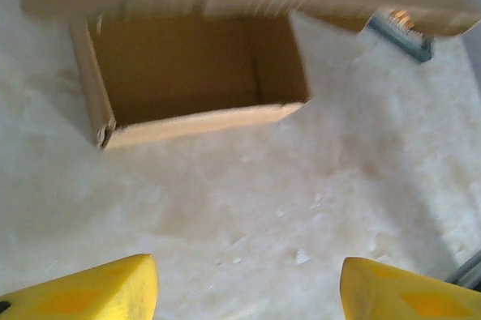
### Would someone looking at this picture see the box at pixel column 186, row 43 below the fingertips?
No.

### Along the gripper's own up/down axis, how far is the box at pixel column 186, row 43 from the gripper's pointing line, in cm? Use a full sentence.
In the gripper frame, the vertical correction needed to align with the box at pixel column 186, row 43 is 4.0 centimeters up.

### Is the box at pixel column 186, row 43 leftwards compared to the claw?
yes

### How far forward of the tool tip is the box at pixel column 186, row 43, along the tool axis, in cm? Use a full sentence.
Projected onto the approach axis, the distance from the fingertips to the box at pixel column 186, row 43 comes to 20.5 centimeters.

